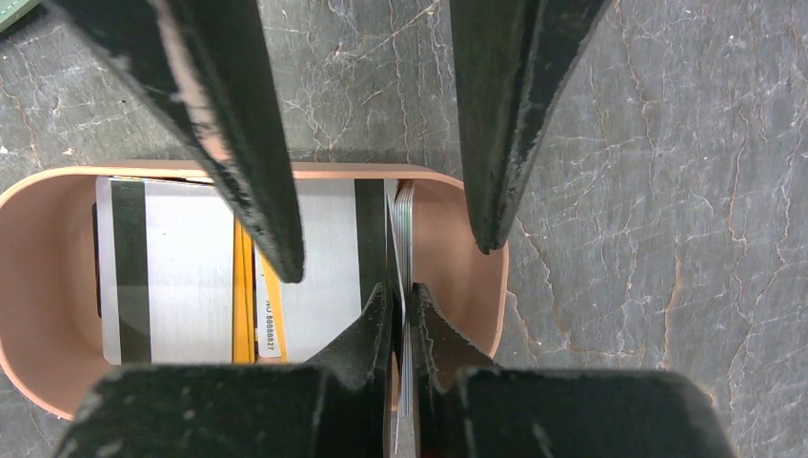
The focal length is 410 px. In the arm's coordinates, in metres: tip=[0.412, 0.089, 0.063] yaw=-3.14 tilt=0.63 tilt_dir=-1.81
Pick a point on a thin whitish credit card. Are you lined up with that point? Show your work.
Thin whitish credit card: pixel (404, 219)
Spot straight below the gripper: (383, 243)
Offset right in the image ≈ 0.009 m
Offset up in the image ≈ 0.011 m
Image right, in the arm's axes = (cos(yaw), sin(yaw)) = (cos(-3.14), sin(-3.14)) = (-1.000, -0.002)
Image up, in the arm's axes = (-sin(yaw), cos(yaw)) = (0.002, -1.000)
Move = offset right · image right + offset up · image up = 0.009 · (-1.000, -0.002) + 0.011 · (0.002, -1.000) = (-0.009, -0.011) m
Target = tip + move = (0.412, 0.089) + (-0.009, -0.011) = (0.403, 0.078) m
Distance to move = √((-0.009)² + (-0.011)²) = 0.014 m
Lined up (within 0.02 m)? 0.014 < 0.02, so yes
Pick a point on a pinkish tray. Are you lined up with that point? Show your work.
Pinkish tray: pixel (481, 286)
Spot straight below the gripper: (383, 243)
Offset right in the image ≈ 0.042 m
Offset up in the image ≈ -0.017 m
Image right, in the arm's axes = (cos(yaw), sin(yaw)) = (cos(-3.14), sin(-3.14)) = (-1.000, -0.002)
Image up, in the arm's axes = (-sin(yaw), cos(yaw)) = (0.002, -1.000)
Move = offset right · image right + offset up · image up = 0.042 · (-1.000, -0.002) + (-0.017) · (0.002, -1.000) = (-0.042, 0.017) m
Target = tip + move = (0.412, 0.089) + (-0.042, 0.017) = (0.370, 0.106) m
Distance to move = √((-0.042)² + 0.017²) = 0.045 m
Lined up (within 0.02 m)? 0.045 ≥ 0.02, so no
